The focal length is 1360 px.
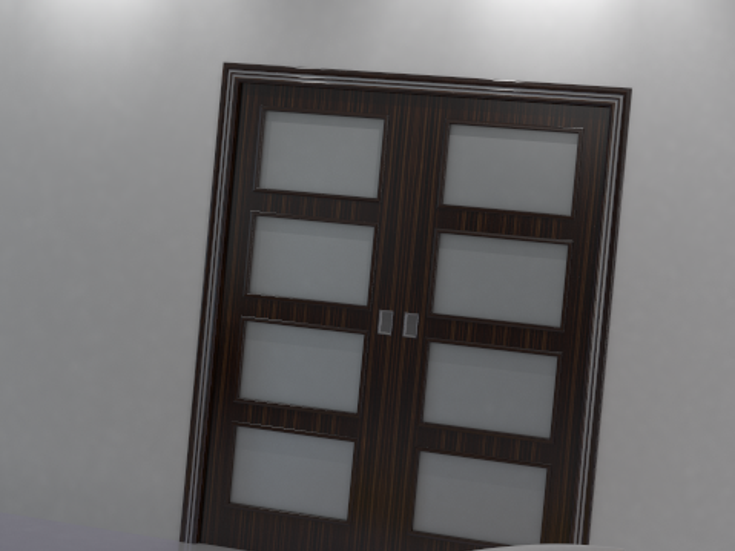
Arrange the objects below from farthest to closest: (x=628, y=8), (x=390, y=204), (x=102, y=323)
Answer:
(x=102, y=323) > (x=390, y=204) > (x=628, y=8)

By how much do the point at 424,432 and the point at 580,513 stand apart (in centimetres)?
72

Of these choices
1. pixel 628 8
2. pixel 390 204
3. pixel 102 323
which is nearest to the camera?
pixel 628 8

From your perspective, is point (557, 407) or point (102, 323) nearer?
point (557, 407)

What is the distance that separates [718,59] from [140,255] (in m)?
2.60

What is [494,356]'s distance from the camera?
217 inches

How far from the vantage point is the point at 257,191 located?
5841mm

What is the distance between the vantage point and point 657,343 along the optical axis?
5263 mm

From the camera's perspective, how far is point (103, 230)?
6.07m

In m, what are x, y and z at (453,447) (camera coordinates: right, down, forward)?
(0.35, 0.70, 5.57)

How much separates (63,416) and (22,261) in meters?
0.71

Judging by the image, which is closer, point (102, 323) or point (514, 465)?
point (514, 465)

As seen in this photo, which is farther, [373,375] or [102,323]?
[102,323]

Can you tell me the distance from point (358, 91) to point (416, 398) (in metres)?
1.30

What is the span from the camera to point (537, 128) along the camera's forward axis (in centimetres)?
543

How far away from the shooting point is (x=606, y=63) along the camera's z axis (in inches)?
210

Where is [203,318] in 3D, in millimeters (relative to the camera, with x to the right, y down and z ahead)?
(-696, 183, 5901)

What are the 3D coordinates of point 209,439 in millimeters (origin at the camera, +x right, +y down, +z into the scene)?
(-672, 703, 5929)

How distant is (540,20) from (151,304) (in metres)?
2.07

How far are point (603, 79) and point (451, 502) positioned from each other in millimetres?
1826

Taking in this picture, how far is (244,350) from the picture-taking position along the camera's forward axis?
5.89 m

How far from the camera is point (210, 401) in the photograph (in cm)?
592

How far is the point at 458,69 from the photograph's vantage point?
18.1 ft
